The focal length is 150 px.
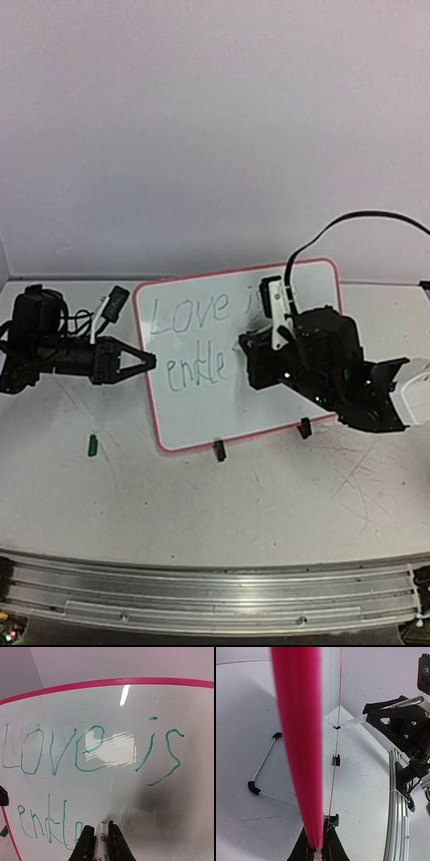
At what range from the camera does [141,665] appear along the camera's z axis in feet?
1.366

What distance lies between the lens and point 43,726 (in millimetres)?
134

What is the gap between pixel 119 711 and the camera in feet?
0.379

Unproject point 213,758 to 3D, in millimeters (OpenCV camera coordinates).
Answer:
(84, 3, 102)

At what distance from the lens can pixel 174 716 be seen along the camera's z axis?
0.106 m

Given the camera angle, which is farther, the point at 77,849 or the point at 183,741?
the point at 183,741

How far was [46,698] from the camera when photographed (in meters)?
0.129

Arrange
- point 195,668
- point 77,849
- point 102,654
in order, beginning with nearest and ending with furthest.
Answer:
1. point 77,849
2. point 195,668
3. point 102,654

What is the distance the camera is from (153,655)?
14.77 inches

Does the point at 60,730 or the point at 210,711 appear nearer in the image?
the point at 210,711

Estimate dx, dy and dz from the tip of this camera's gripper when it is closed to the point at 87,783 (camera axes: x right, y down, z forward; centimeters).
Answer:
(-1.5, -2.6, 3.7)

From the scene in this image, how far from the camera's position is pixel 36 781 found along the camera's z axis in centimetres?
14.6

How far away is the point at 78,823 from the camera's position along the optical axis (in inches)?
5.54

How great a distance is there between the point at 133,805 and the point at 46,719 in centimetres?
10.8

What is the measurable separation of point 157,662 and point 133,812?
0.434 meters

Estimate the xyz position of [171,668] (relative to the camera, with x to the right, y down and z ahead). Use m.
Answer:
(0.193, -0.251, 0.377)

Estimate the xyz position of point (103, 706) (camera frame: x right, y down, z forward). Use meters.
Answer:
(-0.002, -0.038, 0.118)

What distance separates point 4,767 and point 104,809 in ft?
0.424

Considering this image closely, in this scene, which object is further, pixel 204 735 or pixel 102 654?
pixel 102 654

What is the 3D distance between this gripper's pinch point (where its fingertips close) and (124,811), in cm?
3.7

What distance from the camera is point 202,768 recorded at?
0.106 meters

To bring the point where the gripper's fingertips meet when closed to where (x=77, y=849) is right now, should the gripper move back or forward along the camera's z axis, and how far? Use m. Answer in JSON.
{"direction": "back", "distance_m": 0.031}

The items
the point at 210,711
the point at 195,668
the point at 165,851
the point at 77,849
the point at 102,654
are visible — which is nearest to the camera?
the point at 77,849

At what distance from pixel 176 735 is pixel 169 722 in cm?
1.2

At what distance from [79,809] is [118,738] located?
7.6 centimetres

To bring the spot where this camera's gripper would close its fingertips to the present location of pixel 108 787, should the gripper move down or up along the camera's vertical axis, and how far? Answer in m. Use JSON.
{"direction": "up", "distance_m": 0.023}

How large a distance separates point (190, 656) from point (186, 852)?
44.6 cm
